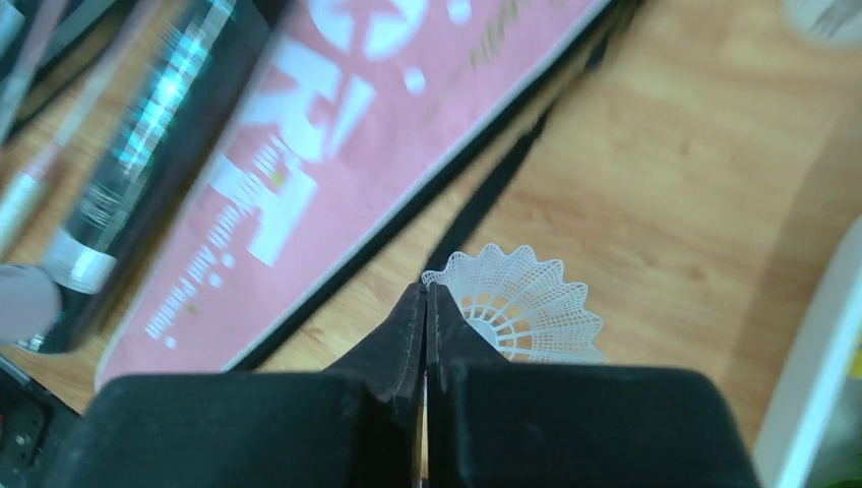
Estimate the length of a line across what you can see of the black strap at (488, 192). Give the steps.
True size ≈ 15.0 cm
Edge pixels: (431, 269), (553, 106)
Size in the image = √((553 − 431)² + (269 − 106)²) = 204 px
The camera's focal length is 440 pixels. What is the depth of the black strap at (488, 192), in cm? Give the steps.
Depth = focal length × true size ÷ size in the image = 440 × 15.0 ÷ 204 = 32.4 cm
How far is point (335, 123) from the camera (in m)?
0.350
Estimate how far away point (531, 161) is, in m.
0.319
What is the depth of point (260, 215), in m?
0.366
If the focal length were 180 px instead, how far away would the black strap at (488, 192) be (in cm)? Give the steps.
Depth = focal length × true size ÷ size in the image = 180 × 15.0 ÷ 204 = 13.2 cm
